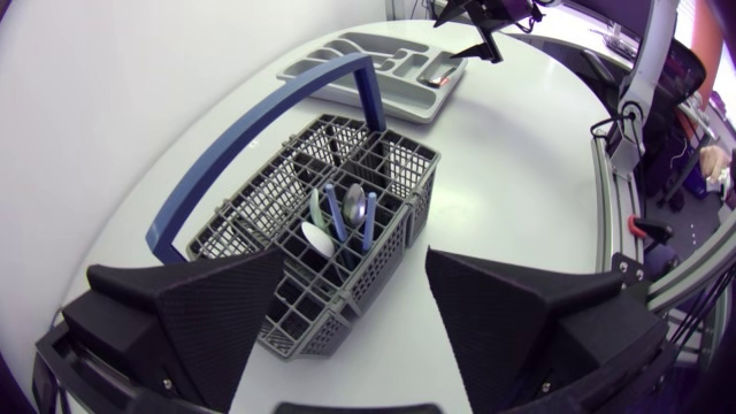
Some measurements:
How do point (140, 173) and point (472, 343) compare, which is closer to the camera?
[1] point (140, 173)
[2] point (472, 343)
[2]
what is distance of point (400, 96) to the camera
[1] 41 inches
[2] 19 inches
[2]
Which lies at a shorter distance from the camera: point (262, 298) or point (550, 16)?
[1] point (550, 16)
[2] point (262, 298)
[2]
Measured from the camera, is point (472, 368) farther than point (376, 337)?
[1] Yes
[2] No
[2]
